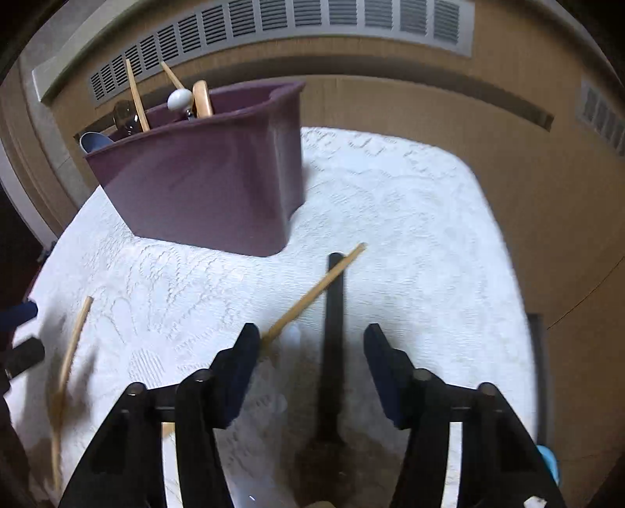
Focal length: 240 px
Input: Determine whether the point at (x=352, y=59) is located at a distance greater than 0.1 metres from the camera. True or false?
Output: True
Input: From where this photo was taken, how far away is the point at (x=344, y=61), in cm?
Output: 19 centimetres
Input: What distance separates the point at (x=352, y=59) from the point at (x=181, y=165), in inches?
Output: 9 inches
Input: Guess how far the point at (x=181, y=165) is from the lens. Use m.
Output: 0.11 metres
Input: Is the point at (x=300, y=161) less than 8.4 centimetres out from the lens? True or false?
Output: False
